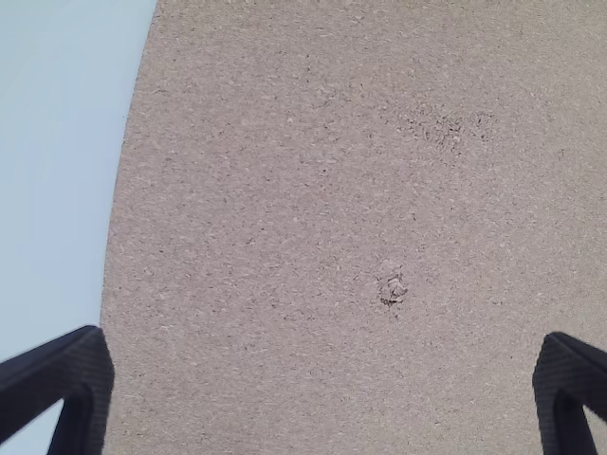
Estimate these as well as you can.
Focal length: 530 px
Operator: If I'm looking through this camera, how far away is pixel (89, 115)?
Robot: Around 18.9 centimeters
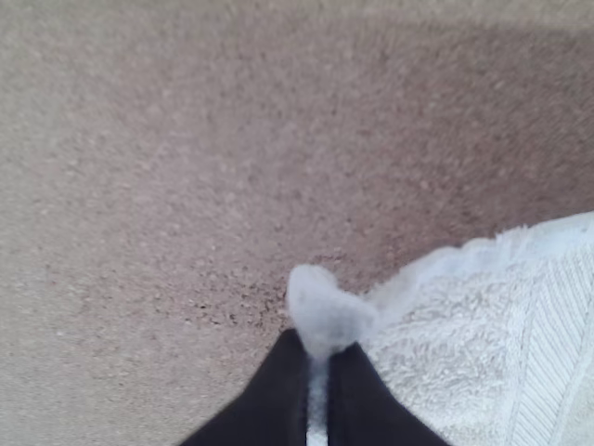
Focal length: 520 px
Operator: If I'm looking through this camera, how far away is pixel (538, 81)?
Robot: Around 10.9 centimeters
